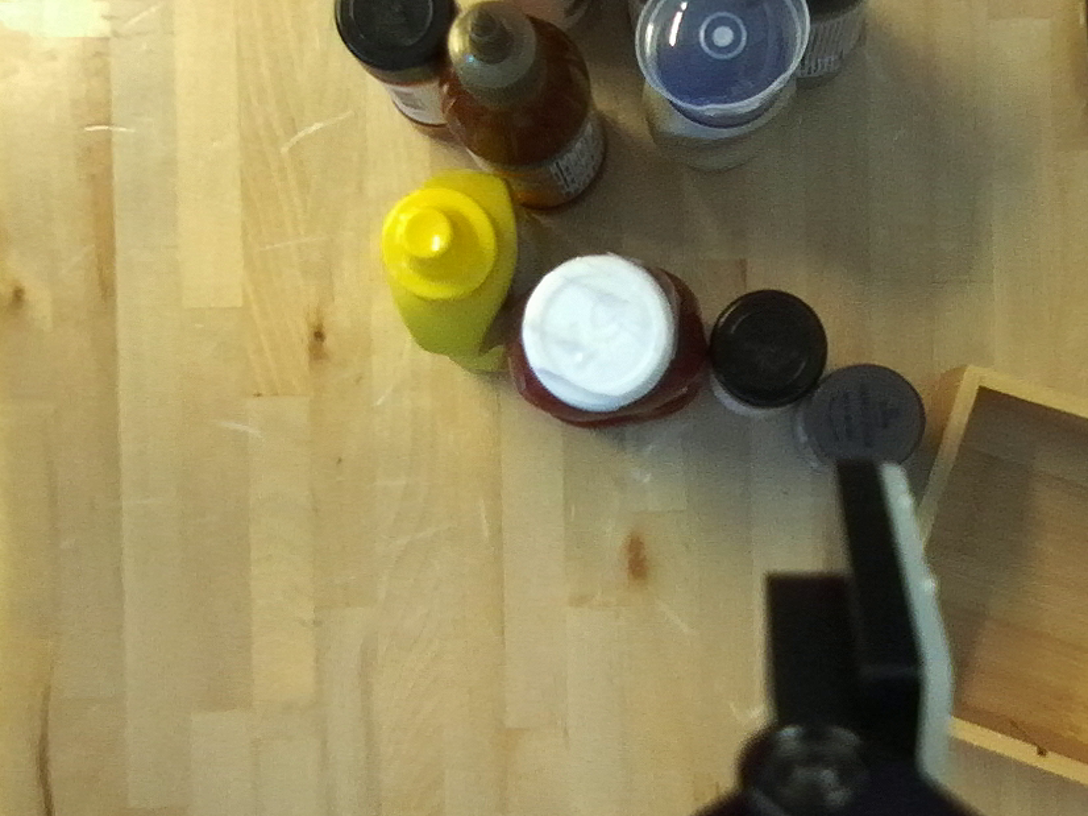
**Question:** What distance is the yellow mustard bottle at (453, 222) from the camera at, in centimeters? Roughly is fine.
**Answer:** Close to 48 cm.

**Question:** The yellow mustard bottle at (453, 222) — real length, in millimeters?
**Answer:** Around 69 mm long.

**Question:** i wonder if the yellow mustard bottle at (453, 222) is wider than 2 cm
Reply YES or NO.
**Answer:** YES

